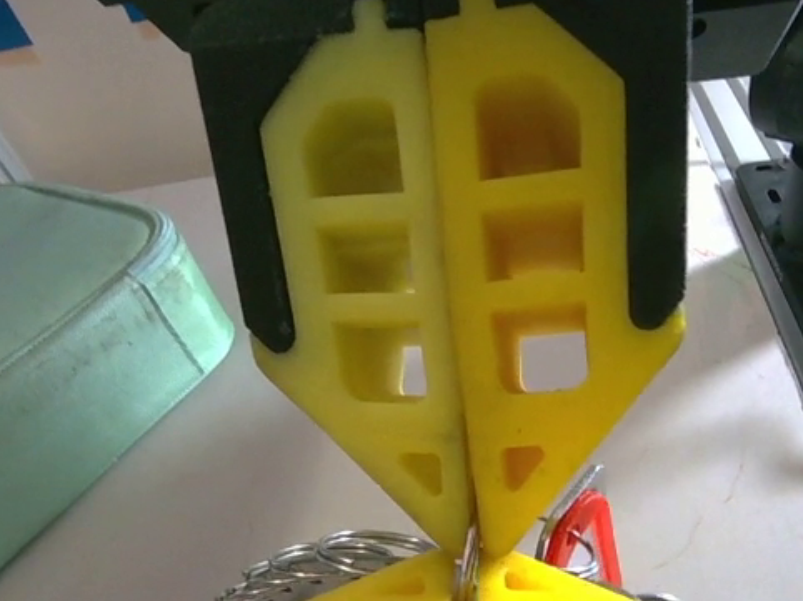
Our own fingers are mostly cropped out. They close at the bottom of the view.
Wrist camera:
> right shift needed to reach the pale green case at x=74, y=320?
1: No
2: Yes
1
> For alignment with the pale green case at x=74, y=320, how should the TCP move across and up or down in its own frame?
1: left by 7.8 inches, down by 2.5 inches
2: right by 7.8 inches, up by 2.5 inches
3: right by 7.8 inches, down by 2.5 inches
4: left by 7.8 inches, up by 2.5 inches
1
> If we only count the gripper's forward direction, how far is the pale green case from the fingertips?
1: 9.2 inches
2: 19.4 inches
1
